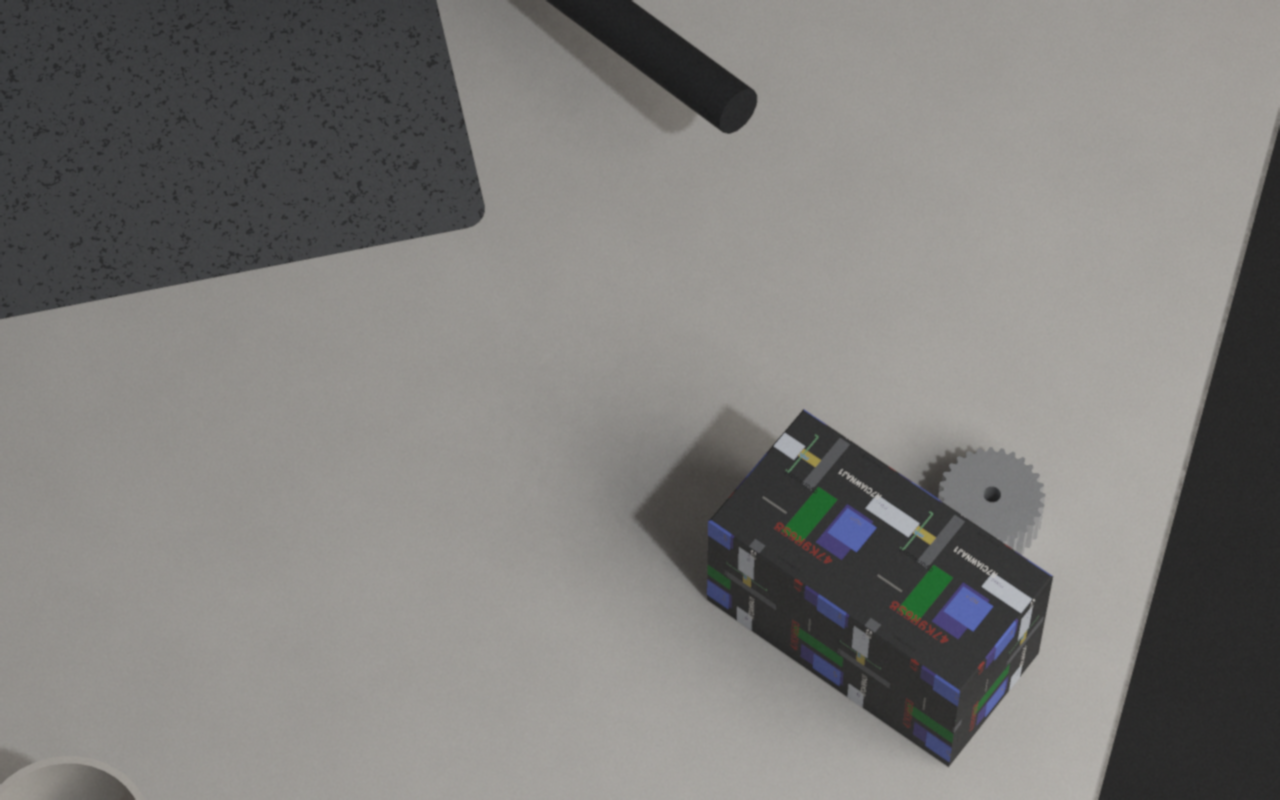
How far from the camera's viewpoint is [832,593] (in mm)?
1597

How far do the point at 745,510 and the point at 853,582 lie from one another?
5.2 cm

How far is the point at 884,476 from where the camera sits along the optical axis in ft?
5.32

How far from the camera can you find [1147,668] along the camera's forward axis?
2494mm

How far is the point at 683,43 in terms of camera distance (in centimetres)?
172.3

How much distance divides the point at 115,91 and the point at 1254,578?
97.6 centimetres

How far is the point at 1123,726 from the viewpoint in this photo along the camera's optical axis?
2.48 meters

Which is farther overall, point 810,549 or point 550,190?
point 550,190

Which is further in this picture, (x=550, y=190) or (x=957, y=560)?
(x=550, y=190)

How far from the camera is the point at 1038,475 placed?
1.68 metres

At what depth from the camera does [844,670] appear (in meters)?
1.64

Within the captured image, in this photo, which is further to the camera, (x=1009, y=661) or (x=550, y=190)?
(x=550, y=190)

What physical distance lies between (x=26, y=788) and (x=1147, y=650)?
1084 mm

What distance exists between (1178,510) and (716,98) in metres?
0.91

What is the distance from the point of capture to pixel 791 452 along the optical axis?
162.5 cm

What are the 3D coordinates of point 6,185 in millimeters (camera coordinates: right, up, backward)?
(-272, 92, -1772)

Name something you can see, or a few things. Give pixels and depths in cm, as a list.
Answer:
- gear (996, 495): 168.3 cm

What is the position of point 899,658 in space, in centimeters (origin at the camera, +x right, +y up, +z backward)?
(10.0, -10.0, -159.0)
